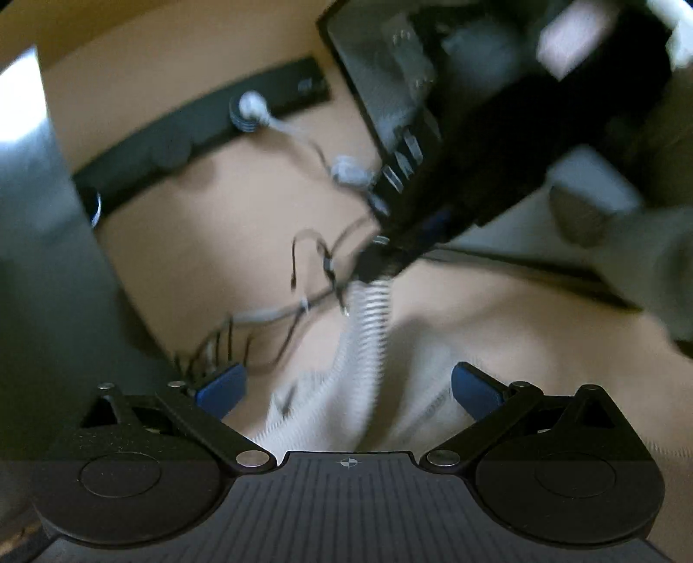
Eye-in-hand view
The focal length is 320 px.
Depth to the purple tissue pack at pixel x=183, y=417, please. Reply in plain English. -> This image doesn't seem to have a purple tissue pack in it.
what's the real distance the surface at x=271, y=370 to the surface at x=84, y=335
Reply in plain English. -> About 26.7 cm, straight-line.
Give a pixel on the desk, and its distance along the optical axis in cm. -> x=208, y=225, 42.8 cm
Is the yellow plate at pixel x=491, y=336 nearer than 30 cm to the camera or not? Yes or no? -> No yellow plate in view, so I can't say.
